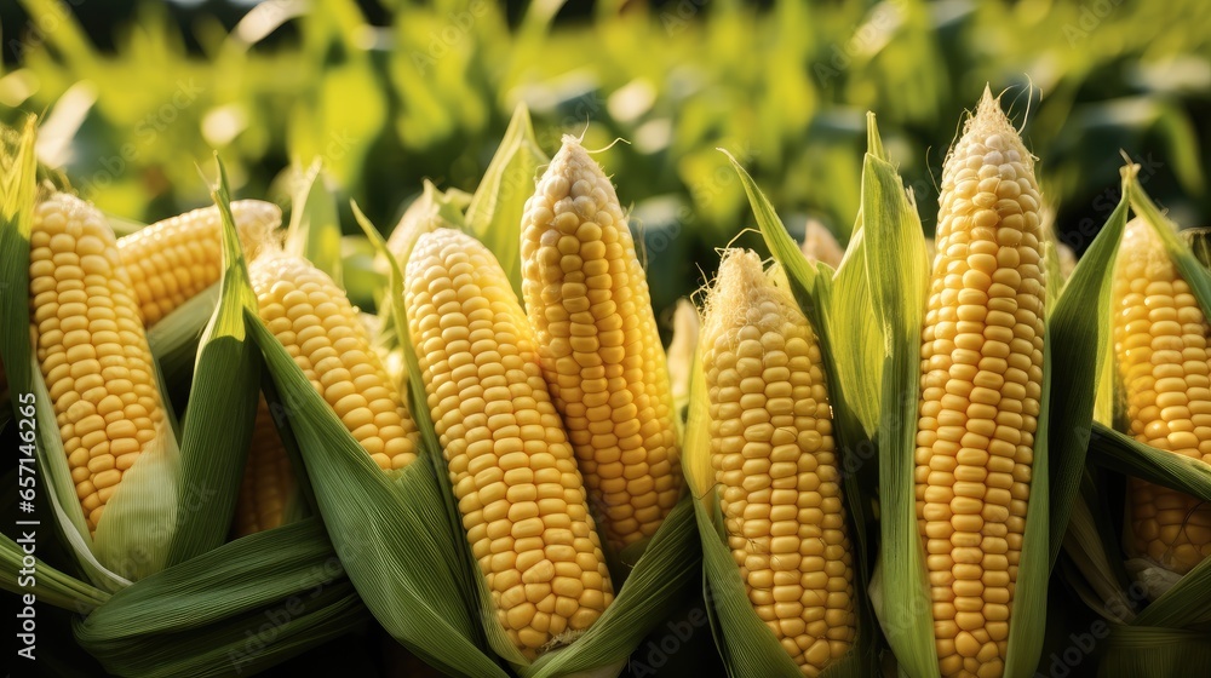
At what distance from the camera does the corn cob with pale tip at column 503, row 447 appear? It's roughly 0.501 metres from the lens.
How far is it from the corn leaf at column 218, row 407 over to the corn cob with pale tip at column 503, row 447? I'd say 0.116 metres.
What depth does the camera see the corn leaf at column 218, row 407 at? Roughly 0.512 metres.
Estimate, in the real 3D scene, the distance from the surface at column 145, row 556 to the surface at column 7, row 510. ~0.082 metres
